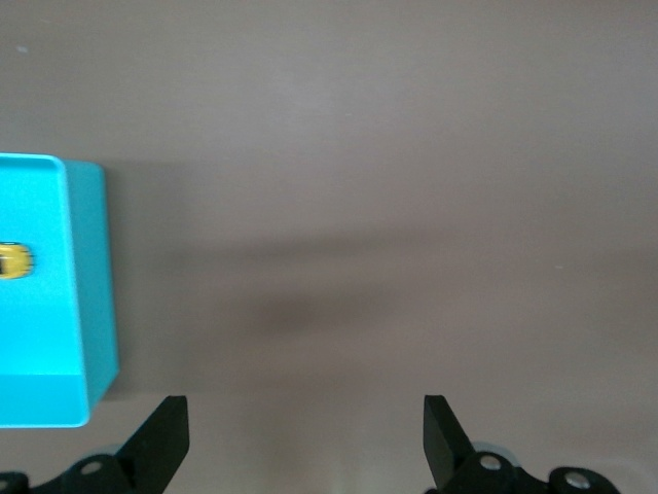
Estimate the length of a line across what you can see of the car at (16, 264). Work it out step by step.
Real size ≈ 4.5 cm
Edge pixels: (16, 244), (16, 278)
Apparent size = 278 − 244 = 34 px
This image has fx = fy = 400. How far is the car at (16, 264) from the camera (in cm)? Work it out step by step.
Distance from the camera = focal length × real size / apparent size = 400 × 4.5 / 34 = 52.9 cm
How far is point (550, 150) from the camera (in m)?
0.539
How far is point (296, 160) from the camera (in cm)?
52.1
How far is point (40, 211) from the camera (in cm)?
51.8
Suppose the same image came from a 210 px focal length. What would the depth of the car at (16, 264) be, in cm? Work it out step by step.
Distance from the camera = focal length × real size / apparent size = 210 × 4.5 / 34 = 27.8 cm
